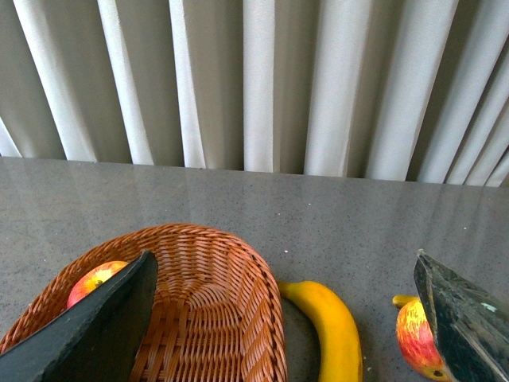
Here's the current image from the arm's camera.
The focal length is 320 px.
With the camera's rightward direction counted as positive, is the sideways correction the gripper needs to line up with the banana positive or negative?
positive

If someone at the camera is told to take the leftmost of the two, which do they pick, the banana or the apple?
the apple

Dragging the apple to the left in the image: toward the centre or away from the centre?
away from the centre

